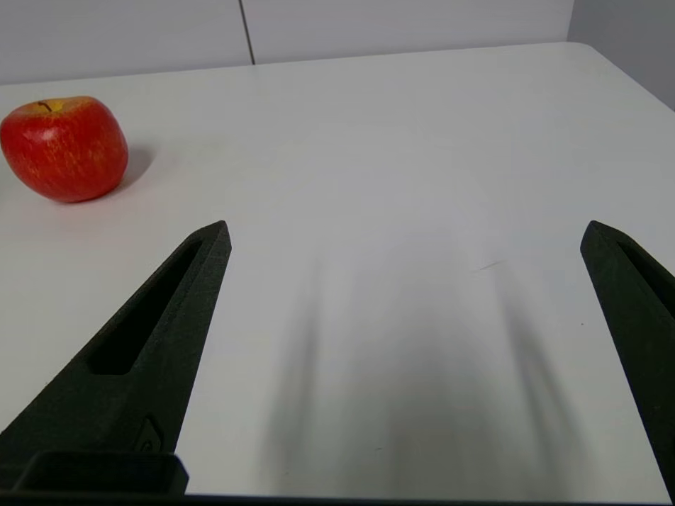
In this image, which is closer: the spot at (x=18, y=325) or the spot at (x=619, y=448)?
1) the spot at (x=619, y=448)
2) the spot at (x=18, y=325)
1
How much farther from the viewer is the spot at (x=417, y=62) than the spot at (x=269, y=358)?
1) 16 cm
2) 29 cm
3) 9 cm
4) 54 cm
2
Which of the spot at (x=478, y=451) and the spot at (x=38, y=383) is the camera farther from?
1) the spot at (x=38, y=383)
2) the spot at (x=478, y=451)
1
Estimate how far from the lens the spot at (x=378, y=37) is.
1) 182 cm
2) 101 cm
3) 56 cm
3
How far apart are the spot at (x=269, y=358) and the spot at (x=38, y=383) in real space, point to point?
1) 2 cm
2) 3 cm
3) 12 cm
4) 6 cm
3
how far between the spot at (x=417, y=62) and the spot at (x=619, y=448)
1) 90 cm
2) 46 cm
2
